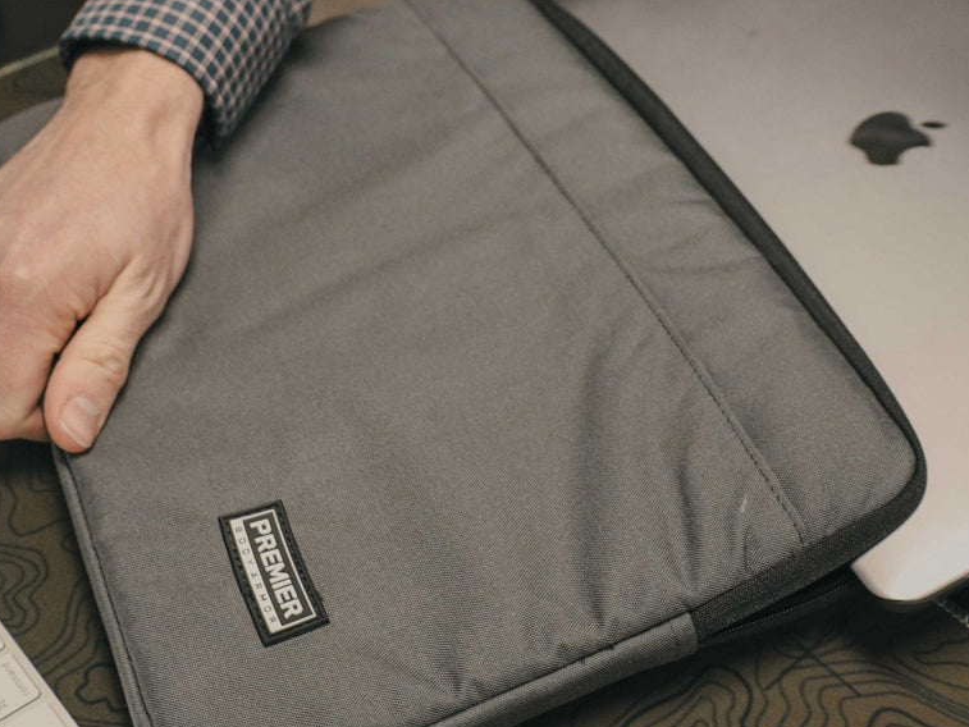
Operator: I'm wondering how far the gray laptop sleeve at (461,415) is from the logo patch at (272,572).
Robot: About 0.099 m.
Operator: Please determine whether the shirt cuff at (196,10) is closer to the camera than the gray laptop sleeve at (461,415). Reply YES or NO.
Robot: NO.
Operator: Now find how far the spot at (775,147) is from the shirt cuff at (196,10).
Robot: About 0.290 m.
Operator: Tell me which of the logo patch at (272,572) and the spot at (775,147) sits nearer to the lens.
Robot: The logo patch at (272,572).
